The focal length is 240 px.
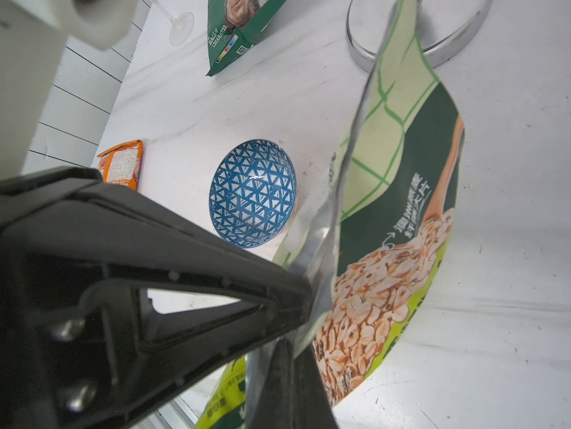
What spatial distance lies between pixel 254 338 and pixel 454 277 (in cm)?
21.8

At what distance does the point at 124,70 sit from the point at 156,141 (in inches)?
10.46

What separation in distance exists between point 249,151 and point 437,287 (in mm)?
240

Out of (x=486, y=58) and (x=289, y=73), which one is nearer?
(x=486, y=58)

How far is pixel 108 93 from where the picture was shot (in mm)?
584

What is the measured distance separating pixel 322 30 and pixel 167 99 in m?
0.319

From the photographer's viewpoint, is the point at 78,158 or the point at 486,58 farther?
the point at 78,158

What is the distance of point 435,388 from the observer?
209mm

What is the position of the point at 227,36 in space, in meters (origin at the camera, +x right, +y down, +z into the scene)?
(-0.087, -0.252, 0.369)

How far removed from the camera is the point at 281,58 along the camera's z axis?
0.366m

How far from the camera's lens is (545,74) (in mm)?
212

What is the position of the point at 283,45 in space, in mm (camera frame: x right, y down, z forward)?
(-2, -241, 368)

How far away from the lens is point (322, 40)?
33.7cm

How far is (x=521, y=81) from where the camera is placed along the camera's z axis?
22.0cm

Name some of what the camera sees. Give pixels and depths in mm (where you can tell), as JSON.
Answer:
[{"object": "breakfast bowl", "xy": [252, 193], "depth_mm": 309}, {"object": "pouch", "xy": [404, 222]}]

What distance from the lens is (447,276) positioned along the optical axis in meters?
0.220

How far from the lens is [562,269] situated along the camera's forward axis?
18.5 cm

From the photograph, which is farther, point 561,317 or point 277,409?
point 561,317
